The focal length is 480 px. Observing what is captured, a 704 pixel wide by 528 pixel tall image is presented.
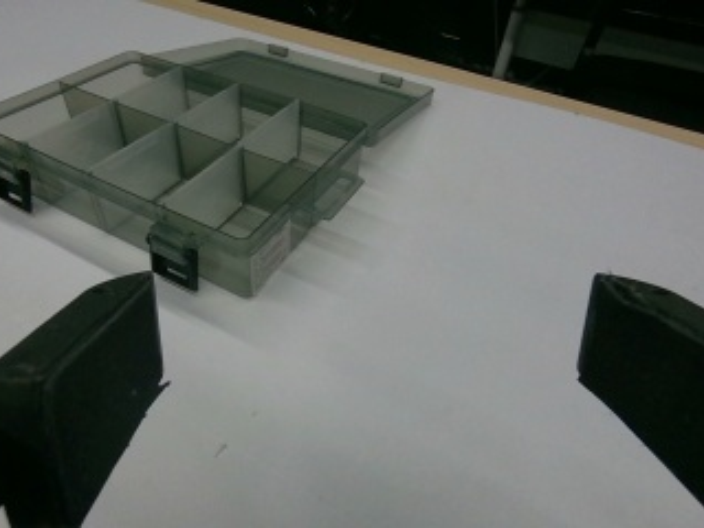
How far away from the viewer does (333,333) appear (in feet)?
0.748

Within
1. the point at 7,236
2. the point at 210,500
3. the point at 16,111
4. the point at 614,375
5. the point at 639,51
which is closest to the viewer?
the point at 614,375

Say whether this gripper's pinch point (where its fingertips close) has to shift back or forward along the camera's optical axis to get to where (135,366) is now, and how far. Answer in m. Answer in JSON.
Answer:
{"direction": "back", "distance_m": 0.034}

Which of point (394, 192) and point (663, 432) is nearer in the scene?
point (663, 432)

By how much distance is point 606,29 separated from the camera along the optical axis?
144.9 cm

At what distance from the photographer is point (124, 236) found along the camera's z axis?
25.3 centimetres

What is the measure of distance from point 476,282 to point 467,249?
1.04 inches

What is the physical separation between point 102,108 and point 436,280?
0.730ft

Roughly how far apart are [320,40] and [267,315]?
1.287 ft

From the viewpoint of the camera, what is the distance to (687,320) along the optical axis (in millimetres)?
75

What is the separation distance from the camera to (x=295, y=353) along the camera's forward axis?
0.218 meters

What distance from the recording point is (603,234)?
0.305 meters

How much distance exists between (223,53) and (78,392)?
1.406ft

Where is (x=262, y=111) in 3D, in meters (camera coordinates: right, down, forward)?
(-0.061, -0.105, 0.326)

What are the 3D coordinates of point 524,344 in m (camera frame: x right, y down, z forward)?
(0.083, 0.039, 0.235)

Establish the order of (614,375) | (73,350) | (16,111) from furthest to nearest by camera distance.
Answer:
(16,111)
(614,375)
(73,350)

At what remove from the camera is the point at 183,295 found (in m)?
0.234

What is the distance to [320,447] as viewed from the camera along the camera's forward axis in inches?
7.37

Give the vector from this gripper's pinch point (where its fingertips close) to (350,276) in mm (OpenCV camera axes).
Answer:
(-4, 0, 143)

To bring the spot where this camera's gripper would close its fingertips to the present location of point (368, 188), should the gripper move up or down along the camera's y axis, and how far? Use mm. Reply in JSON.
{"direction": "up", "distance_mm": 56}

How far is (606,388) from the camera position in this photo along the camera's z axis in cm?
8.9

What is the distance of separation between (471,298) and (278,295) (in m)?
0.101

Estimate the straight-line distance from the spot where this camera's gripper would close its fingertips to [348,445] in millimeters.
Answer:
100

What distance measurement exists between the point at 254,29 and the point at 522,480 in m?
0.503

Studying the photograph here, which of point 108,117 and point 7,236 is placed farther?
point 108,117

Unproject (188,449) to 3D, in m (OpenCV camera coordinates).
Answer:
(-0.063, 0.072, 0.181)

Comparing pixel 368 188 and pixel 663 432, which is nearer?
pixel 663 432
